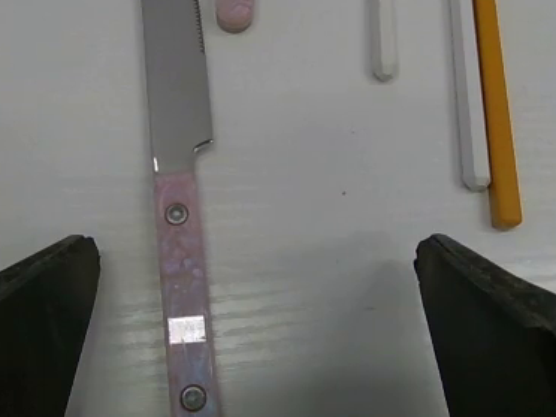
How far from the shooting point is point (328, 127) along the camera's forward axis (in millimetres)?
170

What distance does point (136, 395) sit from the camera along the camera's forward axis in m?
0.146

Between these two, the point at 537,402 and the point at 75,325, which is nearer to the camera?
the point at 537,402

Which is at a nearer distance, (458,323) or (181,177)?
(458,323)

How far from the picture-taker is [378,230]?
162 millimetres

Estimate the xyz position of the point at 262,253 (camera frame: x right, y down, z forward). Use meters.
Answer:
(-0.004, 0.012, 0.158)

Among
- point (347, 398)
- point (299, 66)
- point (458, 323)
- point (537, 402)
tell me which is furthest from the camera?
point (299, 66)

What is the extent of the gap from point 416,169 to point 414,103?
0.83 inches

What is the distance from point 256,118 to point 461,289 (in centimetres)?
7.8

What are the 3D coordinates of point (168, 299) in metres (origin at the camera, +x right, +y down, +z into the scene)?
(-0.028, 0.023, 0.150)

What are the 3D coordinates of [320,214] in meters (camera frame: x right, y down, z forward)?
(0.012, 0.002, 0.162)

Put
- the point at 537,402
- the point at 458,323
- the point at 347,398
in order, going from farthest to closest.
the point at 347,398 → the point at 458,323 → the point at 537,402

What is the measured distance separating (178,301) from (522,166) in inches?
4.13

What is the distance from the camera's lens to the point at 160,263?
15.3cm

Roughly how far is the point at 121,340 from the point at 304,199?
0.061m

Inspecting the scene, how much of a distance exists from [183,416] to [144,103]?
86mm

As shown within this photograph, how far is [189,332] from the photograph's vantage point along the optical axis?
0.148m

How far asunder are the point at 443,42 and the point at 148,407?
13.6 centimetres

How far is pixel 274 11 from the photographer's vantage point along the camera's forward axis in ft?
0.595

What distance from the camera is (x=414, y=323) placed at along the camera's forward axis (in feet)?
0.508

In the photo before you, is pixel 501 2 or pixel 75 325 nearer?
pixel 75 325

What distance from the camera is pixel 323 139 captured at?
16.9cm

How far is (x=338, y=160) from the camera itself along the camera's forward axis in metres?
0.167
